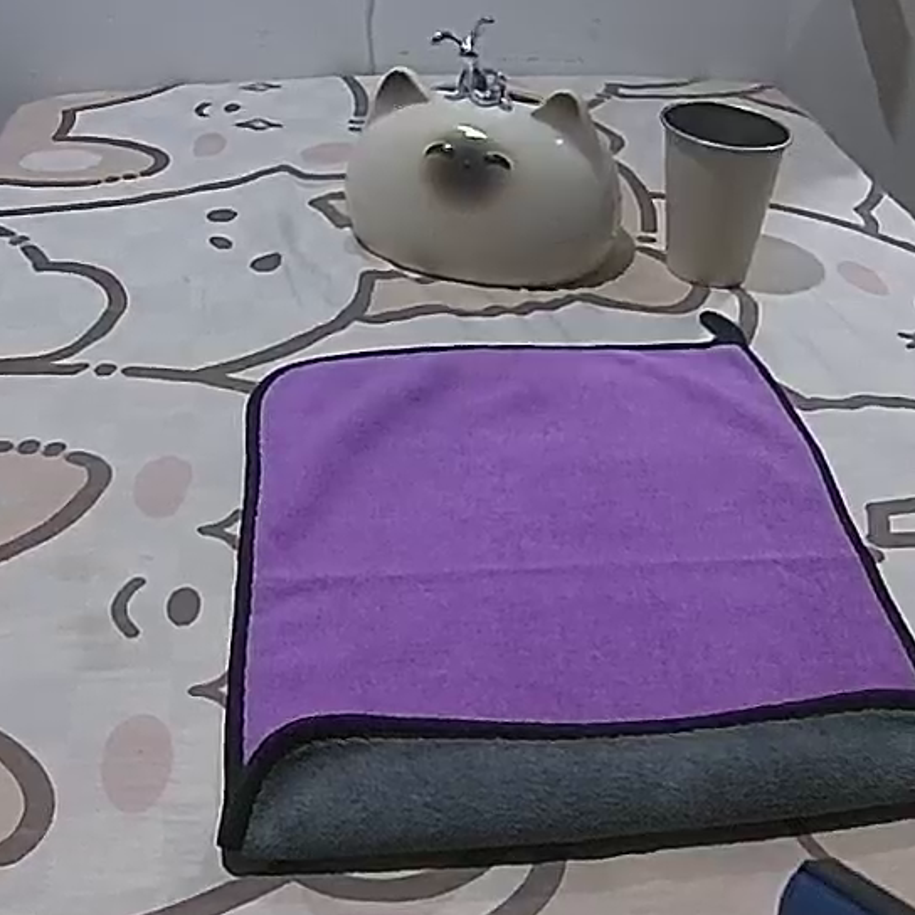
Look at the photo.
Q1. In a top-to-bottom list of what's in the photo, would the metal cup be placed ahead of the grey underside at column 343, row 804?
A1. yes

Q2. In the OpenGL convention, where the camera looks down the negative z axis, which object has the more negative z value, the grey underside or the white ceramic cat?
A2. the white ceramic cat

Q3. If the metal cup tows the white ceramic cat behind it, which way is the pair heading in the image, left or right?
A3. right

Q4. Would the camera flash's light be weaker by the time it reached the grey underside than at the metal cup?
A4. no

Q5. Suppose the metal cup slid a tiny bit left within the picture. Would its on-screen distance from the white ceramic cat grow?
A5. no

